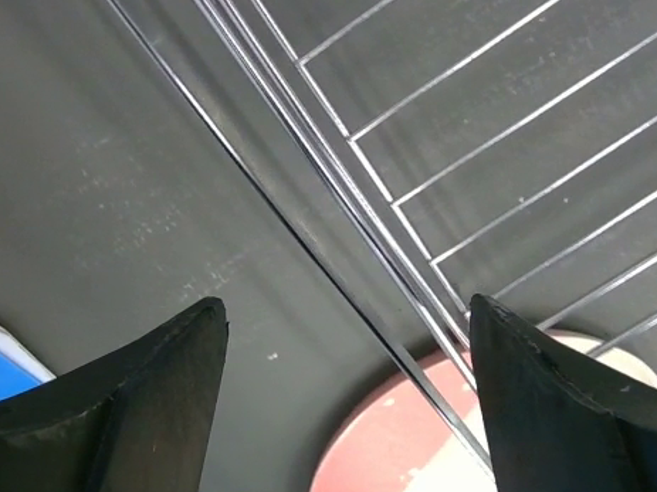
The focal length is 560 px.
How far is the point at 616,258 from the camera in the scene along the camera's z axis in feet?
0.847

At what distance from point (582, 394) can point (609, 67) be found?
0.594ft

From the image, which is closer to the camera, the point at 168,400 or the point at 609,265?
the point at 168,400

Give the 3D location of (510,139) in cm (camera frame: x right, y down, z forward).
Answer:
(7.4, -4.3, 22.4)

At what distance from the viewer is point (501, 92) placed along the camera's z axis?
214 mm

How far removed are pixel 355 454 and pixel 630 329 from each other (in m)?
0.154

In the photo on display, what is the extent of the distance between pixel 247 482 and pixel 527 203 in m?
0.196

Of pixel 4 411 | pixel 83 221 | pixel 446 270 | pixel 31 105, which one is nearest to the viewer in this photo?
pixel 4 411

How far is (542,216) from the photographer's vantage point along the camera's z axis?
24.2cm

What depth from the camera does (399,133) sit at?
0.215 m

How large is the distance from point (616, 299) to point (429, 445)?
119 millimetres

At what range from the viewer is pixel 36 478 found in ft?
0.205

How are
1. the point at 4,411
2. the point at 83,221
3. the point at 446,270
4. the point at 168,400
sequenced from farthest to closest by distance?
1. the point at 446,270
2. the point at 83,221
3. the point at 168,400
4. the point at 4,411

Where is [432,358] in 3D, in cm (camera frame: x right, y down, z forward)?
(4.9, 5.3, 26.1)

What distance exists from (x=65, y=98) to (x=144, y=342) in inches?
4.76

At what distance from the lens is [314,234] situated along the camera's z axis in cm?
23.0

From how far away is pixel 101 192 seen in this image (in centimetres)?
20.9

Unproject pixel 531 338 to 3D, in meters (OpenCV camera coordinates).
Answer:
(0.040, 0.018, 0.108)

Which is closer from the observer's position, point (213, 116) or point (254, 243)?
point (213, 116)

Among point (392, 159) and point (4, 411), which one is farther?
point (392, 159)

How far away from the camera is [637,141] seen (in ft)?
0.763

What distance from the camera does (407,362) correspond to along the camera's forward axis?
10.31 inches

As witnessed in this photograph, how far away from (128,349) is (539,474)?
0.254ft
